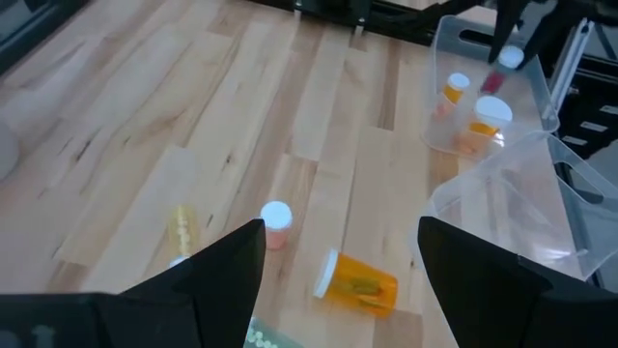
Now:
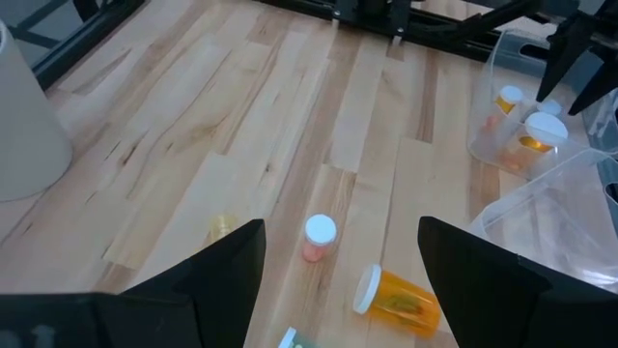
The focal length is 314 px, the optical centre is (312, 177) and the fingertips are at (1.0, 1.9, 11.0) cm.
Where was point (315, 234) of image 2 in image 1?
[272, 221]
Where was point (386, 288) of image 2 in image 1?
[345, 272]
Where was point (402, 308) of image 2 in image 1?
[361, 290]
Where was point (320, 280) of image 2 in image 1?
[280, 267]
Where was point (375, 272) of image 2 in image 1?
[331, 256]
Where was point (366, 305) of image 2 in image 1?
[323, 289]
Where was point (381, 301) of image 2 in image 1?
[341, 284]
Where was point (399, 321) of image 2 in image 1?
[358, 303]
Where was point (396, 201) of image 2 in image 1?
[357, 187]
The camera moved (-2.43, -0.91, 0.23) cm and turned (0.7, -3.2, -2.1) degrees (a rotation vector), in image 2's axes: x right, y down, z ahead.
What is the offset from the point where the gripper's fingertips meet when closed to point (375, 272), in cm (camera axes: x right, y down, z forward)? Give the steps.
Same point in image 1: (331, 256)
Lens distortion: small
With the camera's turn undone = (331, 256) rotated by (-0.7, 3.2, 2.1) degrees = (346, 261)
Shift in x = 346 − 375 = -29 px
Pixels from centre = 346 − 312 = 34 px
Depth = (focal length × move right − pixels from centre × move ahead) ÷ shift = (314 × (-2.43) − 34 × 0.23) ÷ (-29) = (-763.02 − 7.82) ÷ (-29) = -770.84 ÷ (-29) = 26.6 cm
Right of the camera = (x − centre x) × depth ÷ focal length = (375 − 312) × 26.6 ÷ 314 = 5.3 cm
Down from the camera = (y − centre y) × depth ÷ focal length = (272 − 177) × 26.6 ÷ 314 = 8.0 cm
From the fingertips = (right, down, depth) − fingertips = (5.3, 8.0, 26.6) − (1.0, 1.9, 11.0) = (4.3, 6.1, 15.6) cm
Between the fingers? no
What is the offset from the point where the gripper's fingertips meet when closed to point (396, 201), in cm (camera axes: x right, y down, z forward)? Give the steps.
Same point in image 1: (357, 187)
Lens distortion: small
With the camera's turn undone = (357, 187) rotated by (-0.7, 3.2, 2.1) degrees = (375, 193)
Shift in x = 375 − 396 = -21 px
Pixels from centre = 375 − 312 = 63 px
Depth = (focal length × move right − pixels from centre × move ahead) ÷ shift = (314 × (-2.43) − 63 × 0.23) ÷ (-21) = (-763.02 − 14.49) ÷ (-21) = -777.51 ÷ (-21) = 37.0 cm
Right of the camera = (x − centre x) × depth ÷ focal length = (396 − 312) × 37.0 ÷ 314 = 9.9 cm
Down from the camera = (y − centre y) × depth ÷ focal length = (201 − 177) × 37.0 ÷ 314 = 2.8 cm
From the fingertips = (right, down, depth) − fingertips = (9.9, 2.8, 37.0) − (1.0, 1.9, 11.0) = (8.9, 0.9, 26.0) cm
Between the fingers? no
